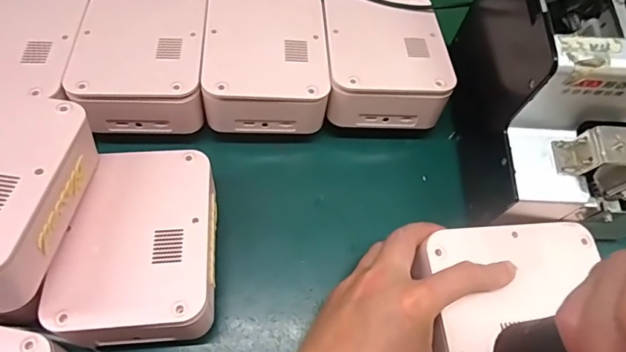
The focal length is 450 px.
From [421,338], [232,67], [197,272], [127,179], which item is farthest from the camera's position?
[232,67]

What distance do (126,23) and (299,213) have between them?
0.209 metres

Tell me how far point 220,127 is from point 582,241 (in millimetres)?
282

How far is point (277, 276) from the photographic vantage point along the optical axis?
0.340 metres

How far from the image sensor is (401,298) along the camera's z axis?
0.252 meters

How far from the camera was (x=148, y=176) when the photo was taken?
0.314 metres

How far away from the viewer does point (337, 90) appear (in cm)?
34.7

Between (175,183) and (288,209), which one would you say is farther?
(288,209)

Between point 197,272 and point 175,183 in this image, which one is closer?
point 197,272

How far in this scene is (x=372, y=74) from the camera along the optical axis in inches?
13.83

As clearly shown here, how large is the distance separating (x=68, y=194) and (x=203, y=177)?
0.283 ft

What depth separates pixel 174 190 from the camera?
0.310m

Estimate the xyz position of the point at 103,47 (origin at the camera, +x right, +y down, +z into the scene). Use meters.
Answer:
(-0.164, -0.101, 0.352)

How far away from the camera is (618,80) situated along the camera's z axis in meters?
0.269

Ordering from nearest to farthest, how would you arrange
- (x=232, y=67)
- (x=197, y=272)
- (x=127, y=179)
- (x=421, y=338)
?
1. (x=421, y=338)
2. (x=197, y=272)
3. (x=127, y=179)
4. (x=232, y=67)

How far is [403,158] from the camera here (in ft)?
1.290

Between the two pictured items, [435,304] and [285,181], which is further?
[285,181]

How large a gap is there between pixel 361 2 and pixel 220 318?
29.0 centimetres

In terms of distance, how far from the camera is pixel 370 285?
0.265 m

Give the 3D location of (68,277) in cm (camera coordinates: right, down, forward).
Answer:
(-15.0, 6.2, 27.3)

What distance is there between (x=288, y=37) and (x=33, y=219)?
229 millimetres

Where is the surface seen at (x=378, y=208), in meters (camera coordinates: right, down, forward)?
(0.054, 0.026, 0.372)

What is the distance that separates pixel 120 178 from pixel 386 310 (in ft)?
0.656
